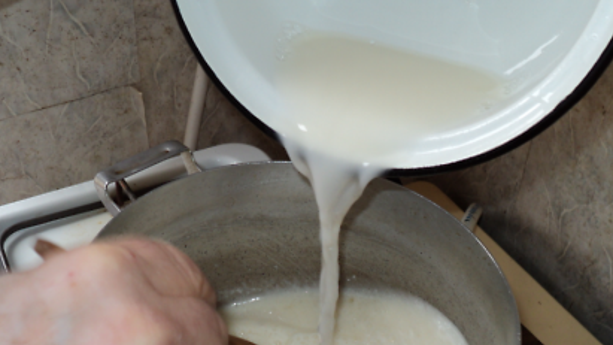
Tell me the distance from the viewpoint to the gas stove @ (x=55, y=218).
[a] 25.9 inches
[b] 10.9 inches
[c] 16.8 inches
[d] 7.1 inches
[a] 25.9 inches
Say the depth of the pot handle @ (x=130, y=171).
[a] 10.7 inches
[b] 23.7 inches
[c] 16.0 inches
[b] 23.7 inches
